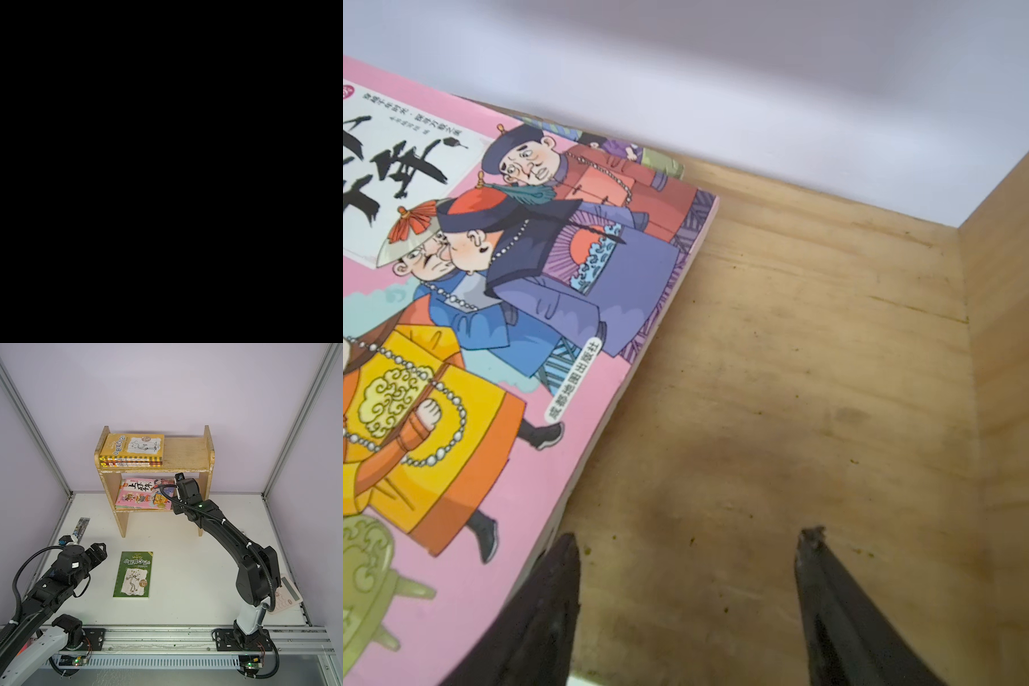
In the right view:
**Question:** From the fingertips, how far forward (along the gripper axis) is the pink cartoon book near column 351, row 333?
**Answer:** 5.6 centimetres or so.

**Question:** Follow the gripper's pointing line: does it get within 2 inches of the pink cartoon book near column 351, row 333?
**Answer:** nope

